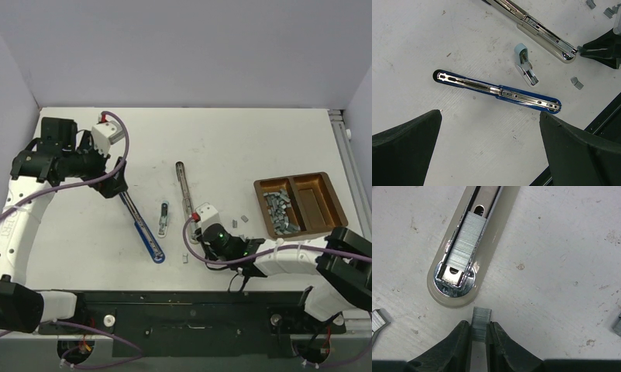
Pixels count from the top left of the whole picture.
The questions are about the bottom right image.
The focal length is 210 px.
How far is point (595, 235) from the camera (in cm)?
15.6
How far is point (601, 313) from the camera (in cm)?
15.7
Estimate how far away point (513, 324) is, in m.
0.154
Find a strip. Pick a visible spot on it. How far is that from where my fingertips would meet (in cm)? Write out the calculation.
Where the fingertips would meet: pixel (478, 325), depth ≈ 14.9 cm
Strip: pixel (481, 314), depth ≈ 15.2 cm
Ahead = object depth − fingertip depth = 15.2 − 14.9 = 0.3 cm
Right of the fingertips ≈ 0.3 cm
Down from the fingertips ≈ -0.7 cm
Straight-line distance = √(ahead² + right² + down²) = √(0.3² + 0.3² + (-0.7)²) = 0.8 cm
